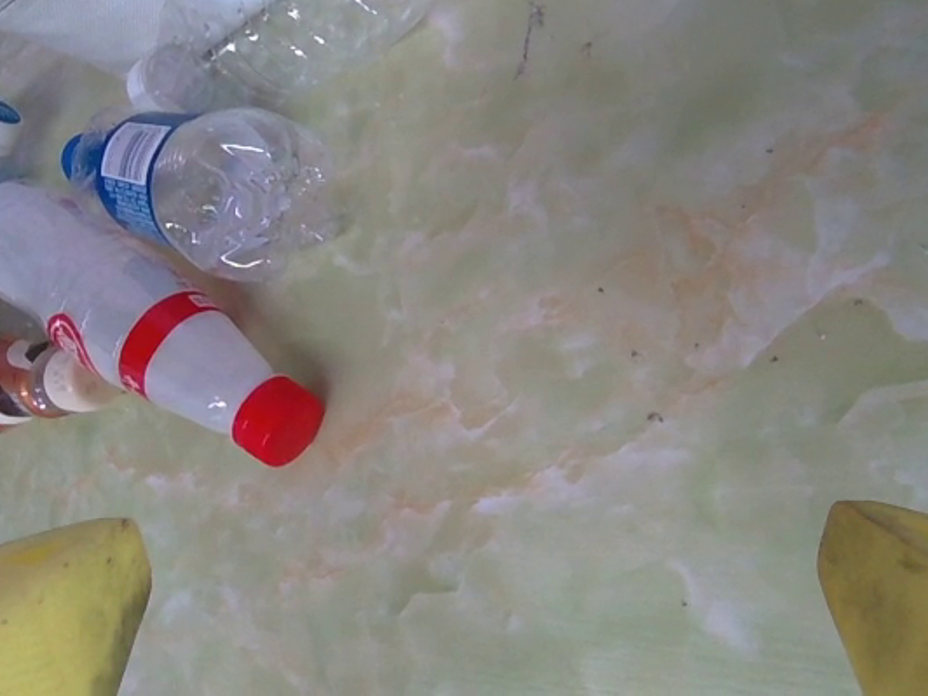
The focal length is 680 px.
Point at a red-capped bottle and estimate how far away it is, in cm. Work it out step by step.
Location: (150, 339)
Edges: (100, 376), (178, 276)
Size in the image = √((178 - 100)² + (376 - 276)²) = 127 px
Actual size ≈ 5.0 cm
Distance = focal length × actual size / size in the image = 680 × 5.0 / 127 = 26.8 cm
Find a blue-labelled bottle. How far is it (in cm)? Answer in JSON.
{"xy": [213, 187], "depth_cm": 23.7}
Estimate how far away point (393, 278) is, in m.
0.255
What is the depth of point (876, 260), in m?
0.174
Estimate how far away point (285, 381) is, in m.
0.253
